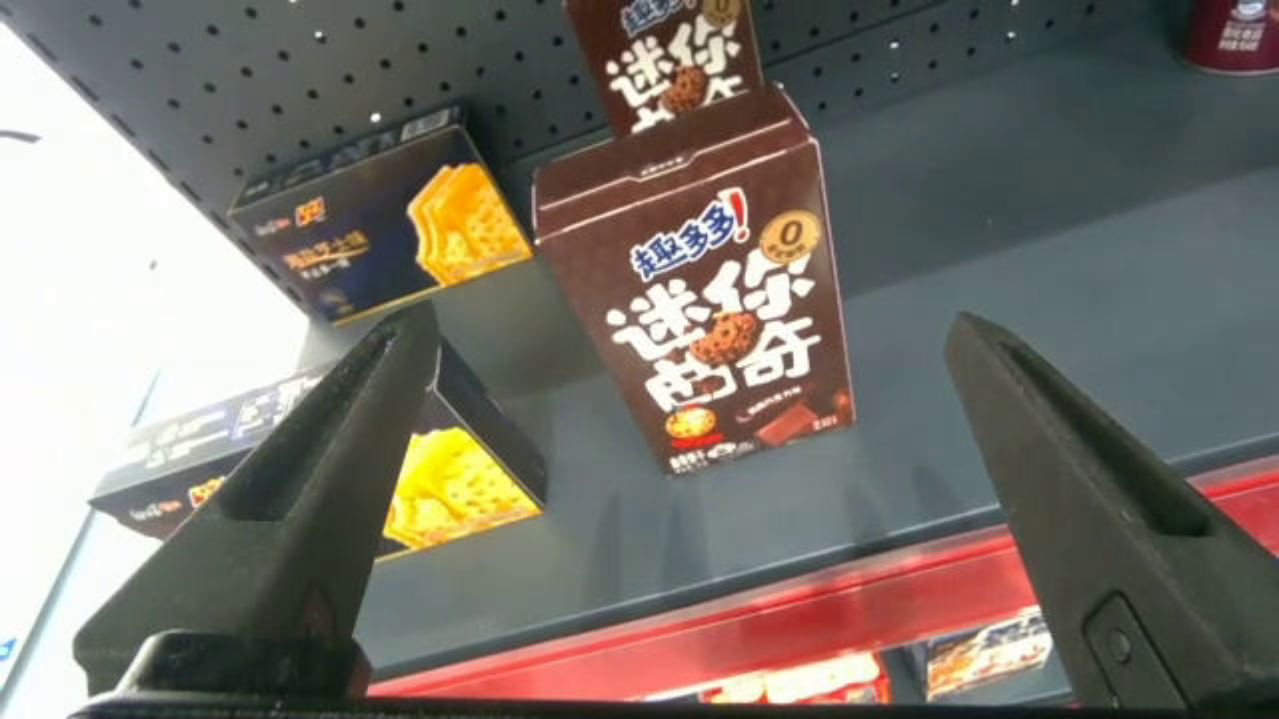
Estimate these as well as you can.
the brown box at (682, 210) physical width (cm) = 9
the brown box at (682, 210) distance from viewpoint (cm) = 20
